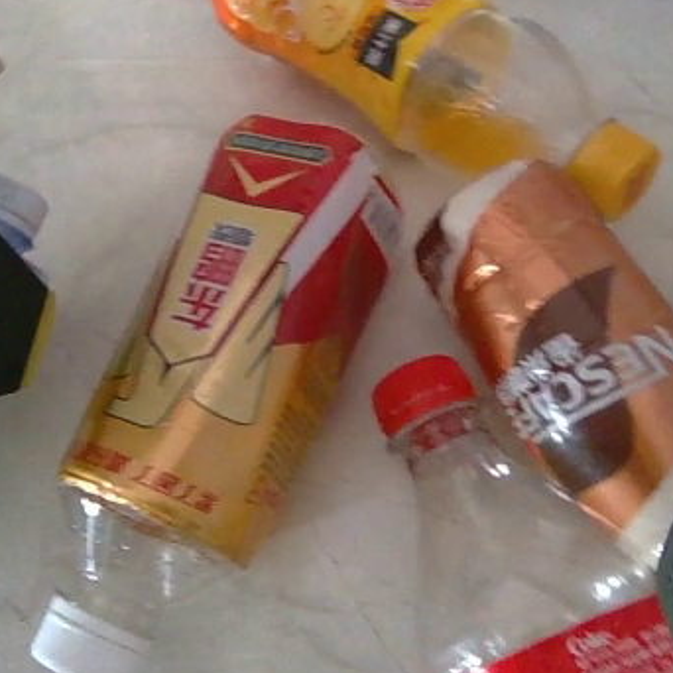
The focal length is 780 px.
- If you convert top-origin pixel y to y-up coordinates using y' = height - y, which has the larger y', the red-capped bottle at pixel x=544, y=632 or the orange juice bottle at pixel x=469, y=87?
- the orange juice bottle
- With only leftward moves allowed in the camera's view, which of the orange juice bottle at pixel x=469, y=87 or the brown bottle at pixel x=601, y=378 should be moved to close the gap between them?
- the brown bottle
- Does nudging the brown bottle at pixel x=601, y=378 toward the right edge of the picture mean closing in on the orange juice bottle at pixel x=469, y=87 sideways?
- no
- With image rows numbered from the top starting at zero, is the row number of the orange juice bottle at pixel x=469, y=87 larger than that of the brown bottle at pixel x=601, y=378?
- no
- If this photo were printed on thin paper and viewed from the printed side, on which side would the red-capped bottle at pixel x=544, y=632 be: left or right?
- right
